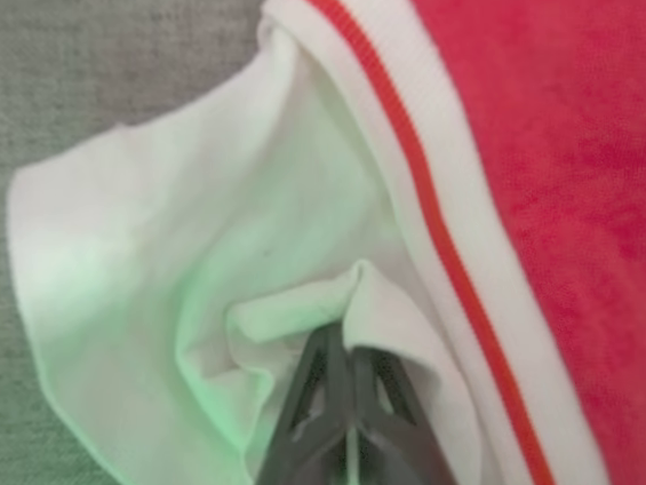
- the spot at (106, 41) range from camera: 9 cm
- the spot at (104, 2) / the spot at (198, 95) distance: 2 cm
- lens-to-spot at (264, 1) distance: 9 cm
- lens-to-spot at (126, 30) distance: 9 cm
